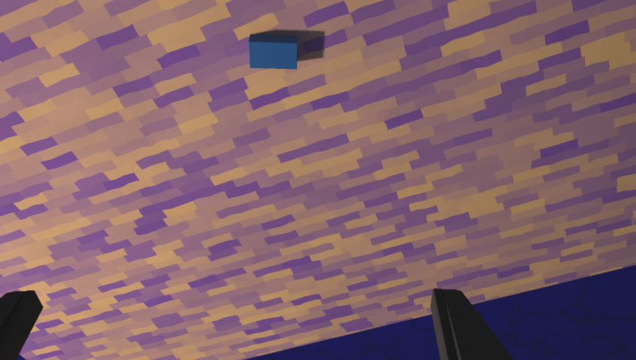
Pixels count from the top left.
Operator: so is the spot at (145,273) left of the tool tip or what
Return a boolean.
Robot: True
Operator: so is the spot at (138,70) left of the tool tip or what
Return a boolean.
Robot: True
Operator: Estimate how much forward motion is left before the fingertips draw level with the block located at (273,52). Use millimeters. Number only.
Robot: 254
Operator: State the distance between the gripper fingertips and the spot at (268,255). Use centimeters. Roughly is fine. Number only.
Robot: 37
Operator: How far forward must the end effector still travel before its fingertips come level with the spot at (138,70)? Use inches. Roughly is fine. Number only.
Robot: 10
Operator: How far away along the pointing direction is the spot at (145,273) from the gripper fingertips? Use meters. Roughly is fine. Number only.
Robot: 0.26
